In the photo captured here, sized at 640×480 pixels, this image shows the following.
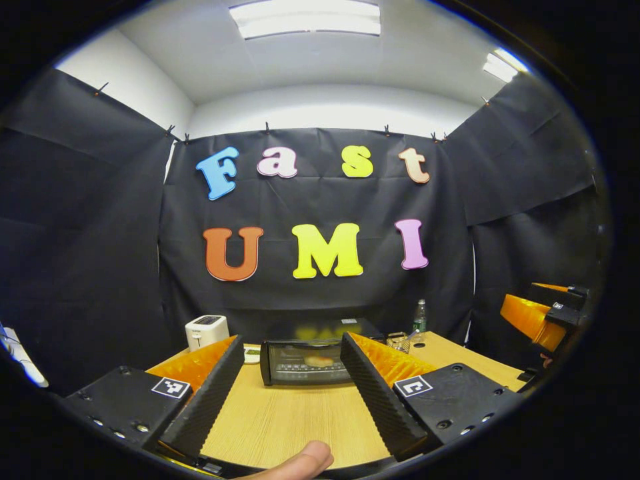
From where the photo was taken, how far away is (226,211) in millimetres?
981

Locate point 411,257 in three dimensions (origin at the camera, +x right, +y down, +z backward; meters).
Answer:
(0.472, 0.095, -1.018)

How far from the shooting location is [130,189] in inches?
25.72

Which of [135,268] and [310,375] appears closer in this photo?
[310,375]

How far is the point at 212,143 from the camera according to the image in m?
1.040

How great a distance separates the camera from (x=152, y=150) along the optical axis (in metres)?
0.766

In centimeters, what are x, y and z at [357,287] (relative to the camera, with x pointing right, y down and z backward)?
(17.9, 24.7, -96.2)

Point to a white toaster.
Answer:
(206, 330)

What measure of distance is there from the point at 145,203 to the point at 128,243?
0.241m

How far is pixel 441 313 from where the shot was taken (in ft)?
3.130

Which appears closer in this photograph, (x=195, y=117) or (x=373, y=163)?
(x=373, y=163)

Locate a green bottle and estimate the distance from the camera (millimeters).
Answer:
(419, 315), 736 millimeters

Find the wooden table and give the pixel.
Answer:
(284,420)

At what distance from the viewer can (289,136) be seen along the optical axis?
110.7 cm

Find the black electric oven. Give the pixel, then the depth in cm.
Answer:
(304,363), 46.7 cm

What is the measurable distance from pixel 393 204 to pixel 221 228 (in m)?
0.896

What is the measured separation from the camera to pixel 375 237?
1.037 meters

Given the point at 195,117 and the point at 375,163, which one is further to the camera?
the point at 195,117

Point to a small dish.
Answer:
[250,353]

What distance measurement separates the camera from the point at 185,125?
138.8 centimetres

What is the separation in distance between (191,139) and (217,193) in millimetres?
586

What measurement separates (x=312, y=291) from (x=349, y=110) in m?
1.615
